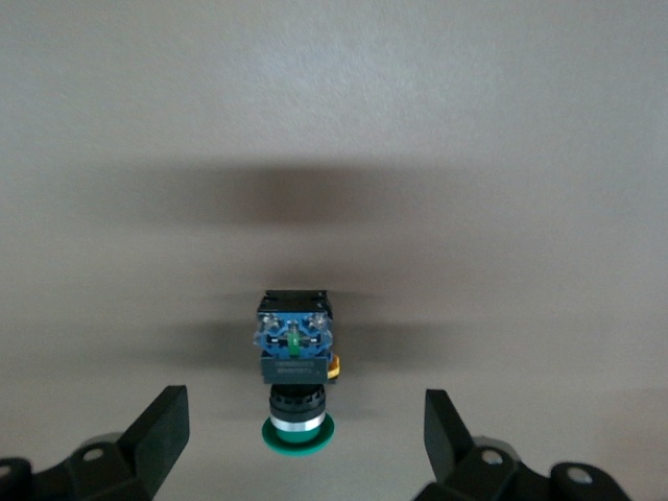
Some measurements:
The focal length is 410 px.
depth reading for pixel (334,86):
18 centimetres
viewer distance to pixel (488,335):
22 centimetres
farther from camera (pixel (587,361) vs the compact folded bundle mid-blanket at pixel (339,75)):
can't see any compact folded bundle mid-blanket
